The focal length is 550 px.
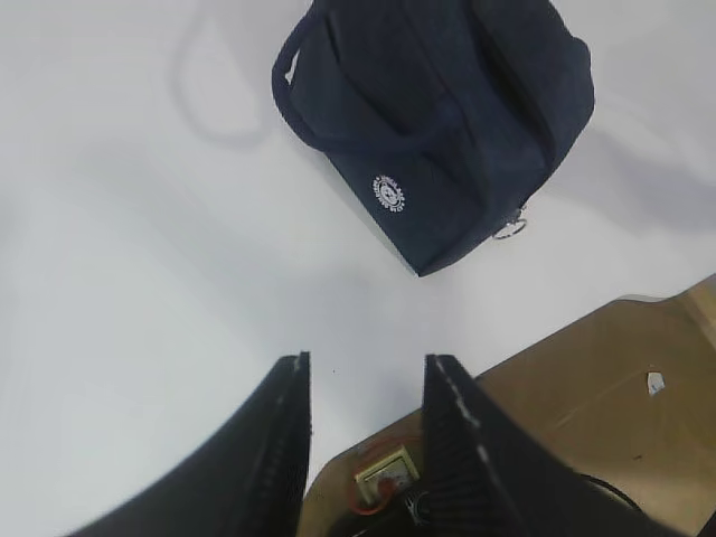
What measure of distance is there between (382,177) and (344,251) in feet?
0.29

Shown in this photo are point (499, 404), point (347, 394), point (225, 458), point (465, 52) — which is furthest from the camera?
point (499, 404)

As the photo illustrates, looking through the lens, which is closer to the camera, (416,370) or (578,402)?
(416,370)

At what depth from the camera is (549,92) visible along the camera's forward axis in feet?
1.19

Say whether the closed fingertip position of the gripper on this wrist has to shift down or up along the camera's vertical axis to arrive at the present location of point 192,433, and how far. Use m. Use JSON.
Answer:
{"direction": "down", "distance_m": 0.111}

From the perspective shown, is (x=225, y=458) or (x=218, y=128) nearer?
(x=225, y=458)

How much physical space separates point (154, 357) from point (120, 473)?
0.09 meters

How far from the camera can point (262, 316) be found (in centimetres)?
47.0

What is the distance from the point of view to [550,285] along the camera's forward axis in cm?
52.0

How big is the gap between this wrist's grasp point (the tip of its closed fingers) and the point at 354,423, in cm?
34.9

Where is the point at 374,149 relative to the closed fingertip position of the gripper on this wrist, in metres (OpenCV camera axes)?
(0.008, -0.099, 0.246)

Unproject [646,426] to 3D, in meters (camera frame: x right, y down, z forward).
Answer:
(0.669, 0.409, 1.291)

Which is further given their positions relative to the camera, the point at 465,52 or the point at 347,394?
the point at 347,394

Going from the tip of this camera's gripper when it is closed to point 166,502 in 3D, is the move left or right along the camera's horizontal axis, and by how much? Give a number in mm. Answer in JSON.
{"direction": "left", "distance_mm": 25}

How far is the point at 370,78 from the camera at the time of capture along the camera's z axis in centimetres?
39.1

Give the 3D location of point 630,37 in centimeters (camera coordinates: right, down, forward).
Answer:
(31.7, -24.9, 64.8)

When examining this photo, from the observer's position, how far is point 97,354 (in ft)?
1.44

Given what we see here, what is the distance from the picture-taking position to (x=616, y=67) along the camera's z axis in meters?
0.63

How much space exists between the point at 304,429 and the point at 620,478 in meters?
1.36

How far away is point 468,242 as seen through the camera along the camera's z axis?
17.12 inches

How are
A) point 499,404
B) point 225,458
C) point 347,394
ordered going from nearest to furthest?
point 225,458
point 347,394
point 499,404

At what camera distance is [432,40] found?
1.141 ft

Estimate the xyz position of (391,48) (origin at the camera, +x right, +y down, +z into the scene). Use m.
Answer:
(0.022, -0.134, 0.366)

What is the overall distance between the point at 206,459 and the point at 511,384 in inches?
49.97

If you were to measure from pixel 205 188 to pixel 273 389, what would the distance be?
0.43 metres

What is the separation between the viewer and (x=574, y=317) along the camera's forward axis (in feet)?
1.68

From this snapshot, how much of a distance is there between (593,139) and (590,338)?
2.877 ft
